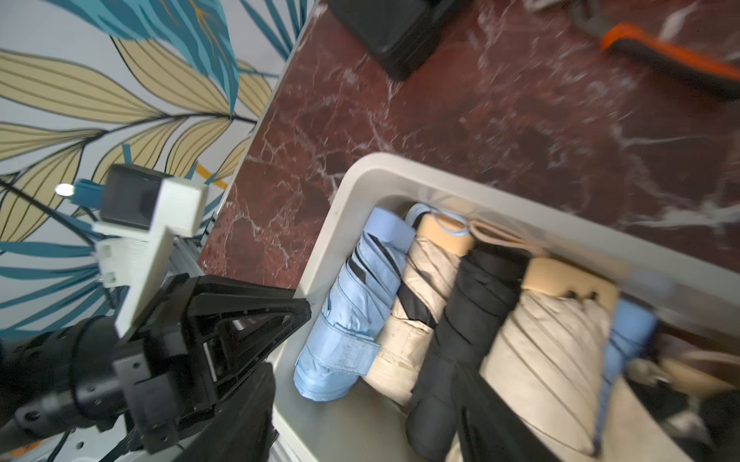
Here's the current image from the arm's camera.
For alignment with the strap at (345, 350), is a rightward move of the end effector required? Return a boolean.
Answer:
false
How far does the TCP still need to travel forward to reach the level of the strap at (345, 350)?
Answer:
about 0.085 m
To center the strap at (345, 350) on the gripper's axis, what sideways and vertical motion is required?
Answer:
left: 0.016 m, then down: 0.090 m
